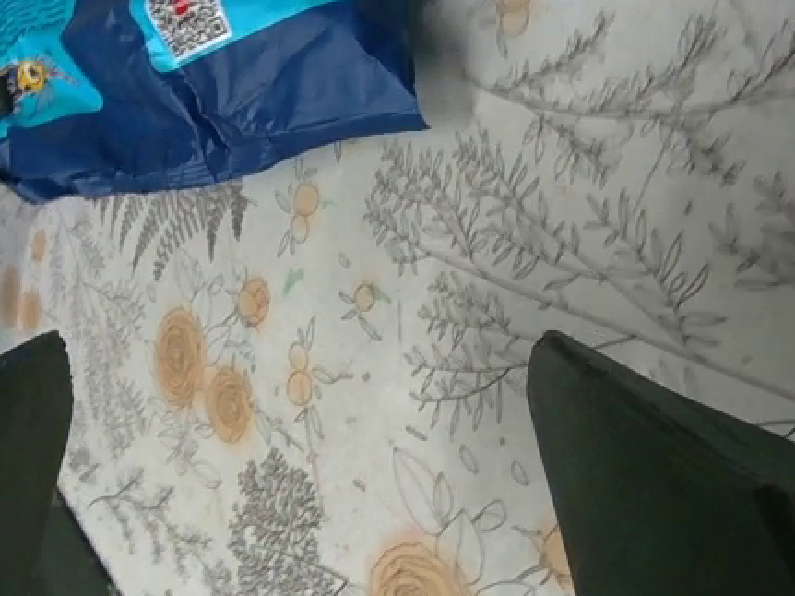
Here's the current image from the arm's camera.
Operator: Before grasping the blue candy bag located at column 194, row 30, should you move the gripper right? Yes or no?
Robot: no
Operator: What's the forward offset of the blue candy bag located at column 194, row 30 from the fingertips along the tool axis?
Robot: That'd be 0.111 metres.
